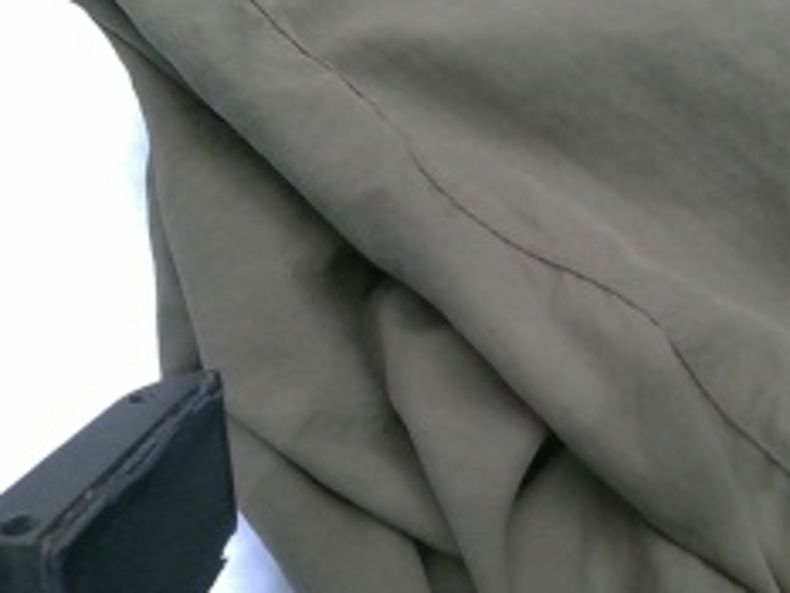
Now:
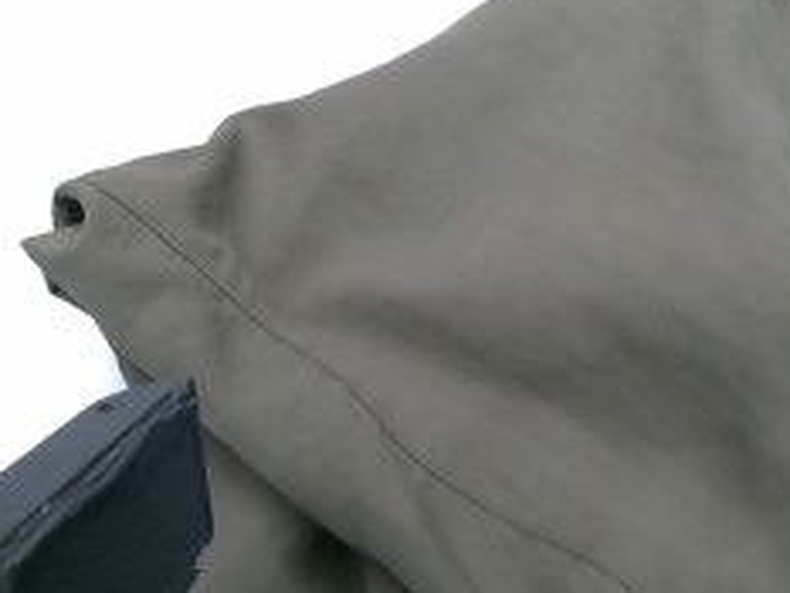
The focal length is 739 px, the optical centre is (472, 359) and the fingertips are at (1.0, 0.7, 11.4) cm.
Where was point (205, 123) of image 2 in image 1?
out of view
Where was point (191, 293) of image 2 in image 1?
out of view
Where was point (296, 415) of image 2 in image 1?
[318, 107]
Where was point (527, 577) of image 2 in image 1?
[551, 307]
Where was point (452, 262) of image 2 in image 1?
[488, 11]
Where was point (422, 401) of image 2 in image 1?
[447, 145]
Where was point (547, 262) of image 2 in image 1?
[582, 5]
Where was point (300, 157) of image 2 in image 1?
out of view
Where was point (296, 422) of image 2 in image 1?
[318, 113]
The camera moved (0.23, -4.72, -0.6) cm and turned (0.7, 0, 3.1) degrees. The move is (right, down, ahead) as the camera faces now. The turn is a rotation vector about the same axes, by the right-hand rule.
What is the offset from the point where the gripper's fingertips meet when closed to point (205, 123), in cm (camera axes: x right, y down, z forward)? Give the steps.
Same point in image 1: out of view, so can't triangulate
Depth ≈ 20.2 cm
Right of the camera = (x - centre x) * depth / focal length = (205 - 472) * 20.2 / 739 = -7.3 cm
Down from the camera = (y - centre y) * depth / focal length = (123 - 359) * 20.2 / 739 = -6.5 cm
From the fingertips = (right, down, depth) - fingertips = (-7.3, -6.5, 20.2) - (1.0, 0.7, 11.4) = (-8.3, -7.2, 8.8) cm
Between the fingers? no
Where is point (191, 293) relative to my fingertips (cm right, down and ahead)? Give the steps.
Same point in image 1: out of view, so can't triangulate
Depth ≈ 13.6 cm
Right of the camera = (x - centre x) * depth / focal length = (191 - 472) * 13.6 / 739 = -5.2 cm
Down from the camera = (y - centre y) * depth / focal length = (293 - 359) * 13.6 / 739 = -1.2 cm
From the fingertips = (right, down, depth) - fingertips = (-5.2, -1.2, 13.6) - (1.0, 0.7, 11.4) = (-6.2, -1.9, 2.2) cm
Between the fingers? no
